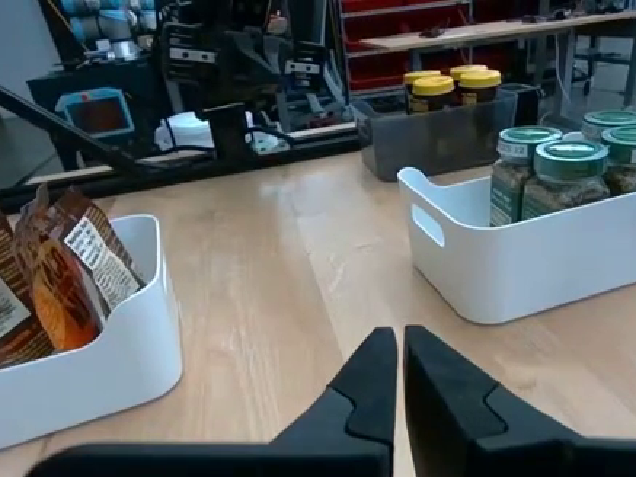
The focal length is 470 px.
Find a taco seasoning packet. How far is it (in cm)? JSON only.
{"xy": [66, 313], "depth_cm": 29.8}
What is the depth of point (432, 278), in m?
0.375
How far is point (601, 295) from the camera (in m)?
0.349
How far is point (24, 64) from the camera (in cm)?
401.4
